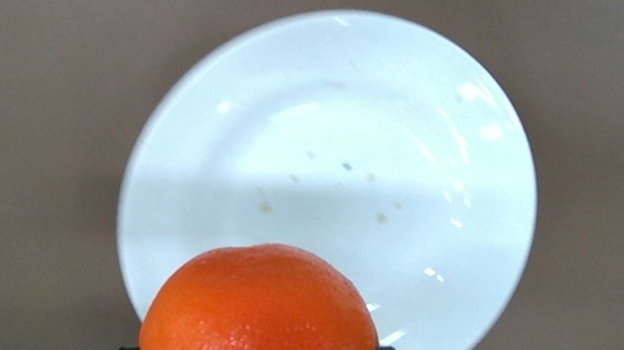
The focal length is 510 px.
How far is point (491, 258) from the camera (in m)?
0.30
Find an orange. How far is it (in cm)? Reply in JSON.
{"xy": [259, 341], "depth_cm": 12.9}
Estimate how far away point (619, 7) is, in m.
0.30
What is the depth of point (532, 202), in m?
0.28
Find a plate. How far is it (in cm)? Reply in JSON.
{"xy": [341, 135], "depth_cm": 28.4}
